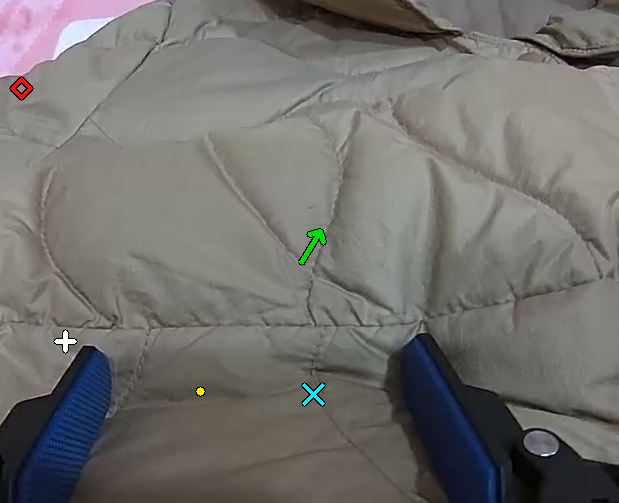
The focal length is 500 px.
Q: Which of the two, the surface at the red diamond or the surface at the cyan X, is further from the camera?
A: The surface at the red diamond.
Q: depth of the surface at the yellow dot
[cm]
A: Approximately 10.5 centimeters.
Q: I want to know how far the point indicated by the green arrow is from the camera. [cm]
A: Approximately 13.1 centimeters.
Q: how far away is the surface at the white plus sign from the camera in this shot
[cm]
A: Approximately 11.4 centimeters.
